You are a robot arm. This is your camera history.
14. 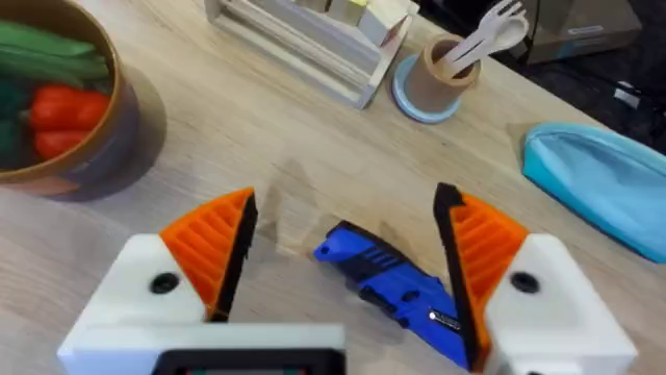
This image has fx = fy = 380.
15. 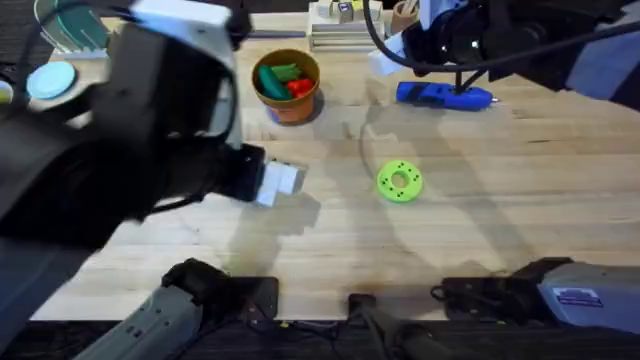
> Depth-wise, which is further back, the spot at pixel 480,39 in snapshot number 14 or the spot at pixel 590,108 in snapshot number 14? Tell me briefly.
It's the spot at pixel 590,108 in snapshot number 14.
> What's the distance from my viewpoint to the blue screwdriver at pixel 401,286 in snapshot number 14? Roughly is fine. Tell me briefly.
Depth: 326 mm.
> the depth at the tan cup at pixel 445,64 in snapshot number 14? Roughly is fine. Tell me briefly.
That's 370 mm.
